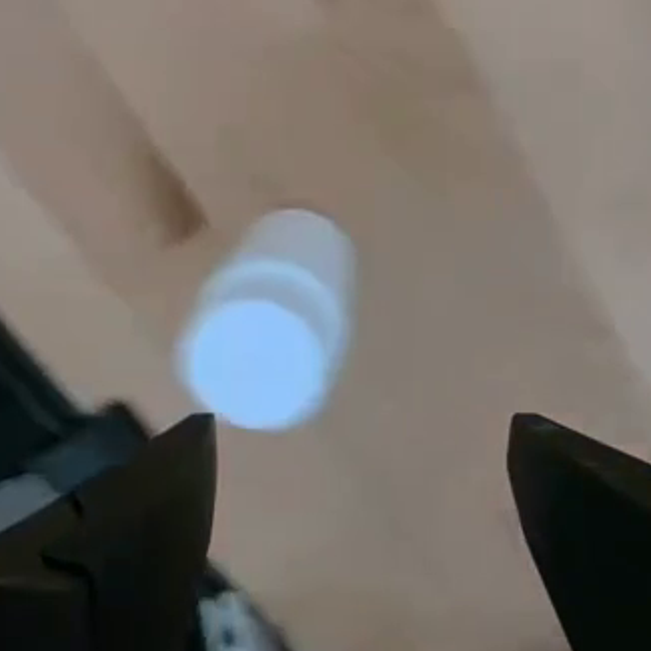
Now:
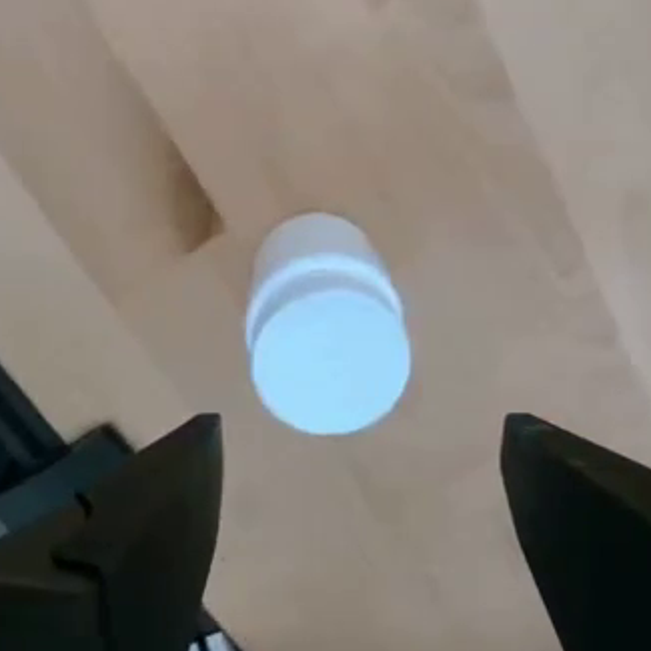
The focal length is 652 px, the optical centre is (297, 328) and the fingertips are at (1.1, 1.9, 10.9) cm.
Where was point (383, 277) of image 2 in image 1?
[330, 280]
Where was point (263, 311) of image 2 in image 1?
[207, 312]
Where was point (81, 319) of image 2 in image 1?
[88, 306]
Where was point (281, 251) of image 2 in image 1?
[248, 248]
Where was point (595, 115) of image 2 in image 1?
[575, 103]
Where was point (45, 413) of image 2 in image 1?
[66, 389]
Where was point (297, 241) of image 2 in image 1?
[260, 240]
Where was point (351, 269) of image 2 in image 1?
[287, 275]
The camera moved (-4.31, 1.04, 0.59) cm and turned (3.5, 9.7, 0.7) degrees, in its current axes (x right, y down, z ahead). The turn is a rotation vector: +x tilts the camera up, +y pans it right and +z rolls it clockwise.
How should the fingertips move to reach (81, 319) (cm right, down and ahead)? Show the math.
In image 1: (88, 306)
Lens distortion: small
Corrected for the turn = (88, 306) rotated by (-3.5, -9.7, -0.7) degrees = (-42, 349)
Disparity in x = -42 - 81 = -123 px
Pixels from centre = -42 - 297 = -339 px
Depth = (focal length * move right - pixels from centre * move ahead) / disparity = (652 * (-4.31) - (-339) * 0.59) / (-123) = (-2810.12 - (-200.01)) / (-123) = -2610.11 / (-123) = 21.2 cm
Right of the camera = (x - centre x) * depth / focal length = (81 - 297) * 21.2 / 652 = -7.0 cm
Down from the camera = (y - centre y) * depth / focal length = (319 - 328) * 21.2 / 652 = -0.3 cm
Offset = (right, down, depth) - fingertips = (-7.0, -0.3, 21.2) - (1.1, 1.9, 10.9) = (-8.1, -2.2, 10.3) cm
If I closed now, would that point be between the fingertips? no
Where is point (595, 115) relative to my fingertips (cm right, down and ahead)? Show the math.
In image 1: (575, 103)
Lens distortion: small
Corrected for the turn = (575, 103) rotated by (-3.5, -9.7, -0.7) degrees = (446, 155)
Disparity in x = 446 - 595 = -149 px
Pixels from centre = 446 - 297 = 149 px
Depth = (focal length * move right - pixels from centre * move ahead) / disparity = (652 * (-4.31) - 149 * 0.59) / (-149) = (-2810.12 - 87.91) / (-149) = -2898.03 / (-149) = 19.4 cm
Right of the camera = (x - centre x) * depth / focal length = (595 - 297) * 19.4 / 652 = 8.9 cm
Down from the camera = (y - centre y) * depth / focal length = (115 - 328) * 19.4 / 652 = -6.3 cm
Offset = (right, down, depth) - fingertips = (8.9, -6.3, 19.4) - (1.1, 1.9, 10.9) = (7.8, -8.2, 8.5) cm
If I closed now, would that point be between the fingertips? no
